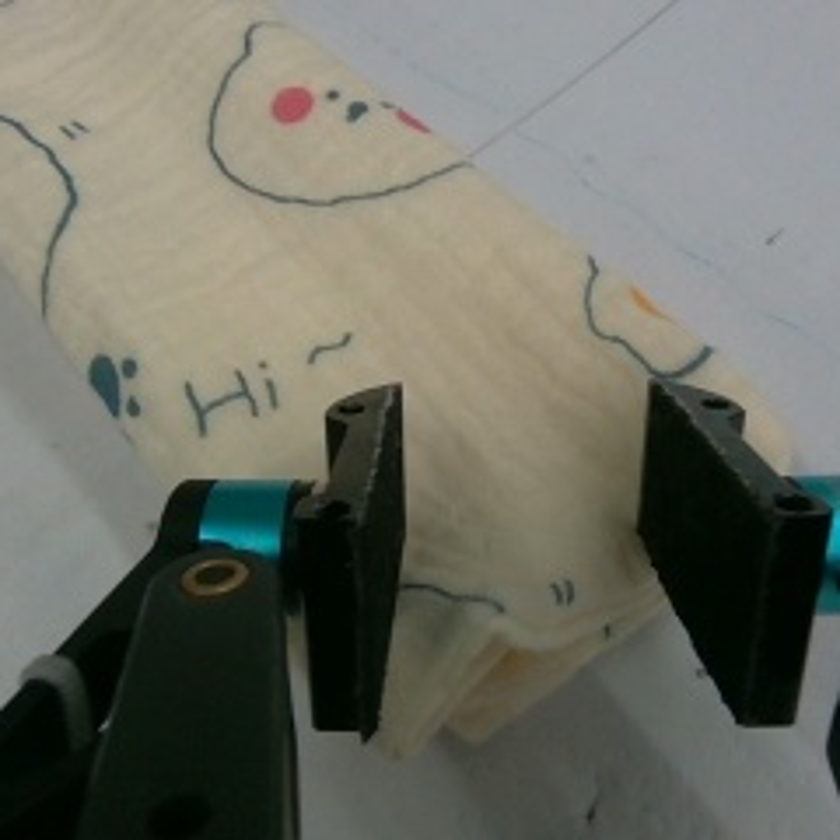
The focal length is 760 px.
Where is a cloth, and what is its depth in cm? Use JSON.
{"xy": [372, 264], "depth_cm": 10.6}
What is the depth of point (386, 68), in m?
0.17
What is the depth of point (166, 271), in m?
0.11
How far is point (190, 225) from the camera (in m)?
0.12
